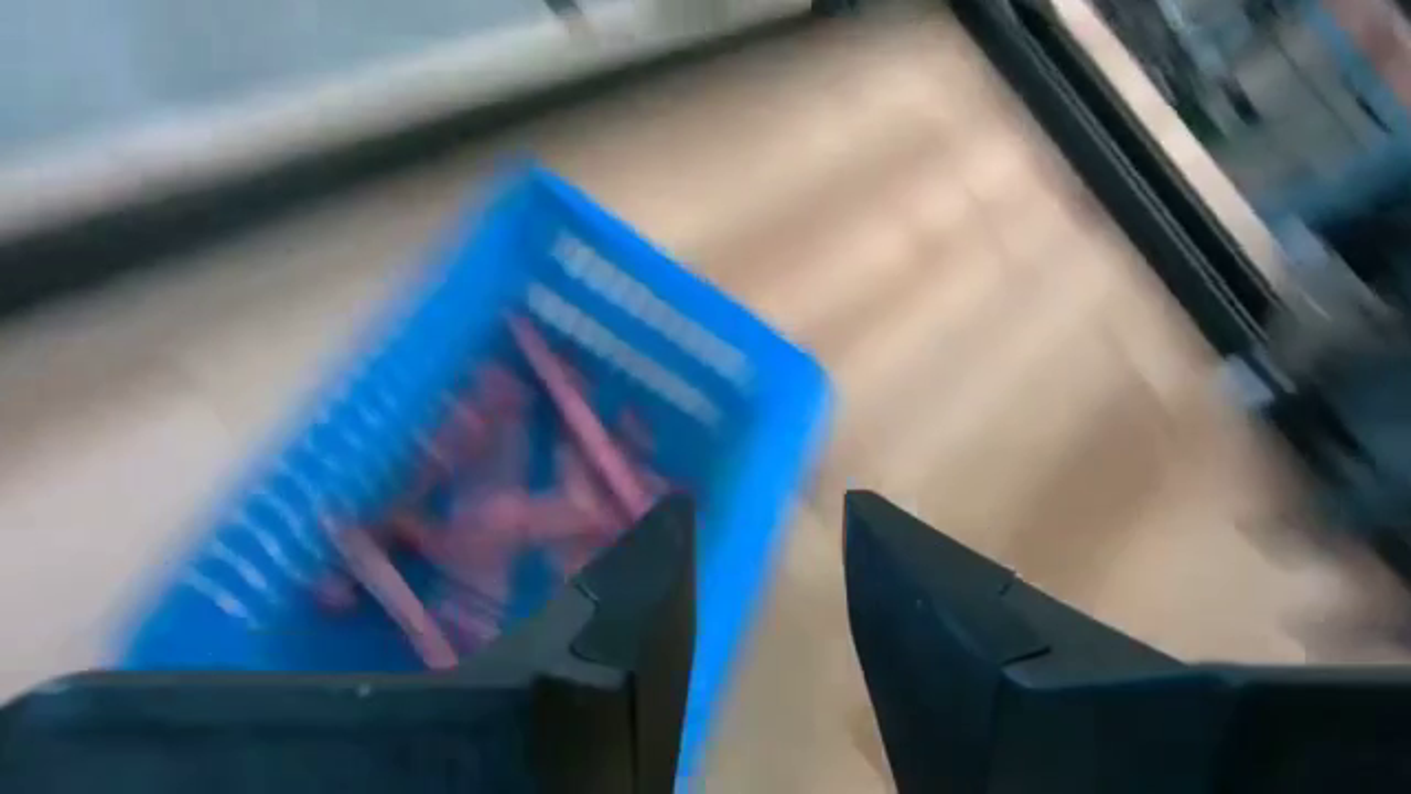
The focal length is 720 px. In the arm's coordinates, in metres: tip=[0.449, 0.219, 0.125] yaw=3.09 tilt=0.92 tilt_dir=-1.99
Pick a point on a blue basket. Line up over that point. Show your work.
Blue basket: pixel (477, 519)
Where the gripper would land: (561, 651)
Error right in the picture ≈ -0.031 m
Error up in the picture ≈ 0.034 m
Picture right, in the arm's axes = (cos(yaw), sin(yaw)) = (cos(3.09), sin(3.09)) = (-0.999, 0.052)
Picture up, in the arm's axes = (-sin(yaw), cos(yaw)) = (-0.052, -0.999)
Move = error right × picture right + error up × picture up = -0.031 × (-0.999, 0.052) + 0.034 × (-0.052, -0.999) = (0.029, -0.036) m
New position = tip + move = (0.449, 0.219) + (0.029, -0.036) = (0.478, 0.183) m
Distance to move = √(0.029² + (-0.036)²) = 0.046 m
Lined up to begin with (within 0.02 m)? 0.046 ≥ 0.02, so no
